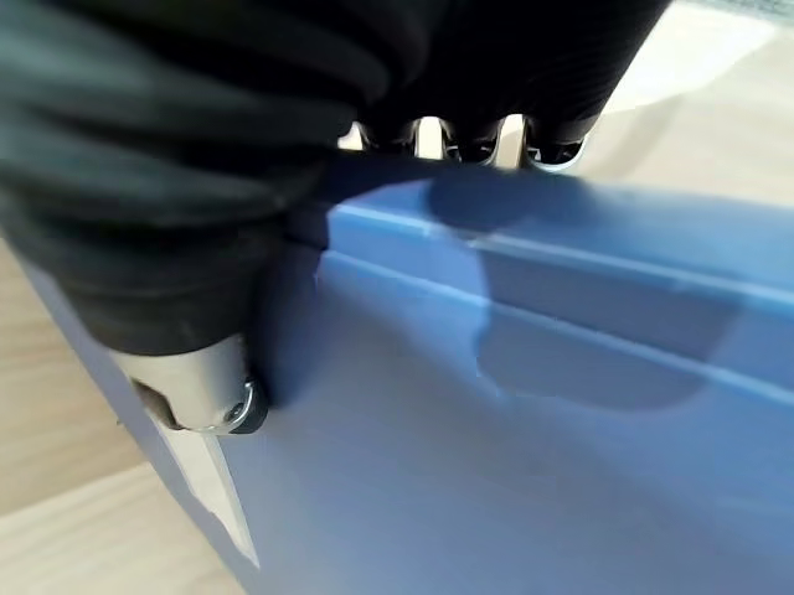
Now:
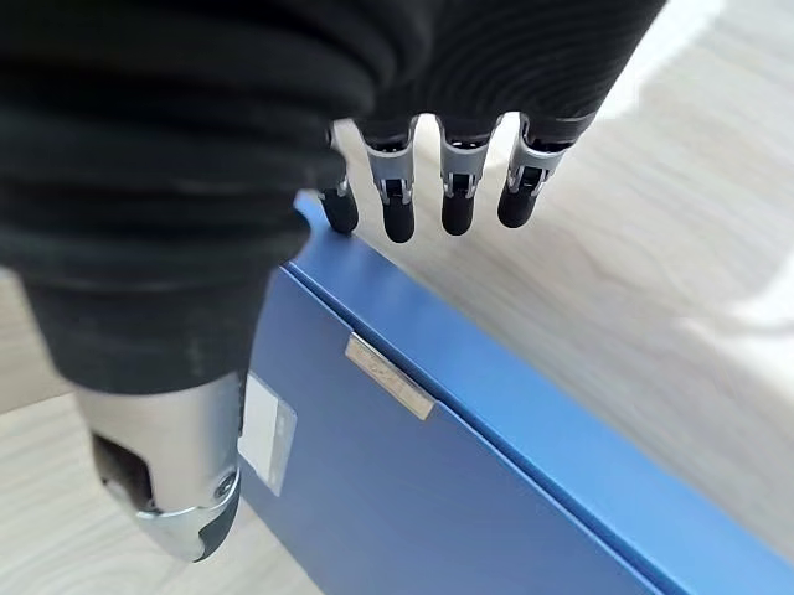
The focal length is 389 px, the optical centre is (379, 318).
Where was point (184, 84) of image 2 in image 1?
on the gripper
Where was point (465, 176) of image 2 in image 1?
moved
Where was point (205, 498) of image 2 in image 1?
on the gripper
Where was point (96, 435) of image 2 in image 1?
on the gripper
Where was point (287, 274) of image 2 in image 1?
hidden
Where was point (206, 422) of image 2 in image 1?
on the gripper
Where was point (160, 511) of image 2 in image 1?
on the gripper
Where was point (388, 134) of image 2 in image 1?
on the gripper
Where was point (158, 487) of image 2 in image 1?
on the gripper
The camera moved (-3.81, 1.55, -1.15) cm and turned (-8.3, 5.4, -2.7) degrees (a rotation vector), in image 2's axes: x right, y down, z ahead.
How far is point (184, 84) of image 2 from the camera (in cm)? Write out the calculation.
Same point in image 1: it moves with the camera, so can't triangulate
Estimated depth: about 4.2 cm
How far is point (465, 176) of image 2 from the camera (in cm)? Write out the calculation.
Same point in image 1: it moved, so can't triangulate
Estimated depth: about 14.2 cm
